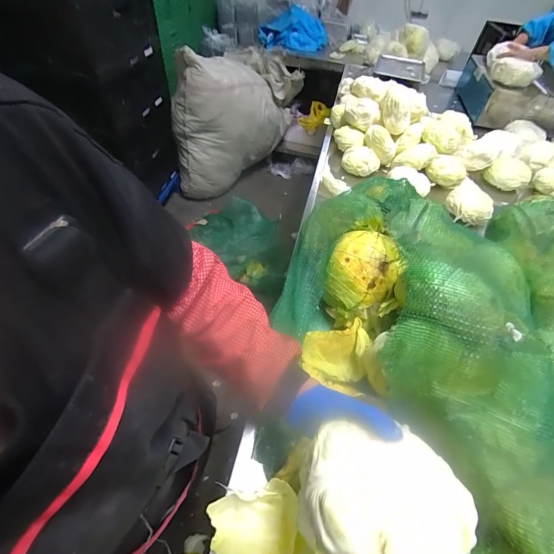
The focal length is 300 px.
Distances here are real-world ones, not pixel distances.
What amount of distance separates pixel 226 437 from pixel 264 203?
158.6cm

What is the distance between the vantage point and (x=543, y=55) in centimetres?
104.3

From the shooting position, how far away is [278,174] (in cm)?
222.4

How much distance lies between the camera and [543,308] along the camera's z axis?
0.534 metres

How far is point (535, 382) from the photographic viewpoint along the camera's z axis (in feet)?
1.330

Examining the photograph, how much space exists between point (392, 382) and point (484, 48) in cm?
169.2

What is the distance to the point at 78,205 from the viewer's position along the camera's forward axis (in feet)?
0.662

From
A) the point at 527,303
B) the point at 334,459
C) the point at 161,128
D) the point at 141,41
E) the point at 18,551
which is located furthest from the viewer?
the point at 161,128

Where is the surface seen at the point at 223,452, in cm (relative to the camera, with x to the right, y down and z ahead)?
(-20.6, 67.0, 113.8)

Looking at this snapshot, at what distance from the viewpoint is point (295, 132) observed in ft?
7.171

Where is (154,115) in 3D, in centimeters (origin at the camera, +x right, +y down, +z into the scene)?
(-62.2, -82.0, 151.5)

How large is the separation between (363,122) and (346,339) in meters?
0.817

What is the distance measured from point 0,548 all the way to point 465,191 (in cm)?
112.7

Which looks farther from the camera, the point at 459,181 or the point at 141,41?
the point at 141,41

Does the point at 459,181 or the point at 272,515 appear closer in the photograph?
the point at 272,515

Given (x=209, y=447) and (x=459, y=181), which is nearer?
(x=459, y=181)

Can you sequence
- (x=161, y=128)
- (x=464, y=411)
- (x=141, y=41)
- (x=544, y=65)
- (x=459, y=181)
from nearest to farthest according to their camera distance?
1. (x=464, y=411)
2. (x=459, y=181)
3. (x=544, y=65)
4. (x=141, y=41)
5. (x=161, y=128)

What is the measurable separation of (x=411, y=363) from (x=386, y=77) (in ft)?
4.297

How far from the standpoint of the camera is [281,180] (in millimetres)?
2224

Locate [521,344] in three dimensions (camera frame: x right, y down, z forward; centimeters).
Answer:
(35.8, 9.8, 43.6)

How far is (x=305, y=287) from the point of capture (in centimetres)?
60.4

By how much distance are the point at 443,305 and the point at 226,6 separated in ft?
7.372

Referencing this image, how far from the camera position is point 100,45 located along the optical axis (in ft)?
3.524
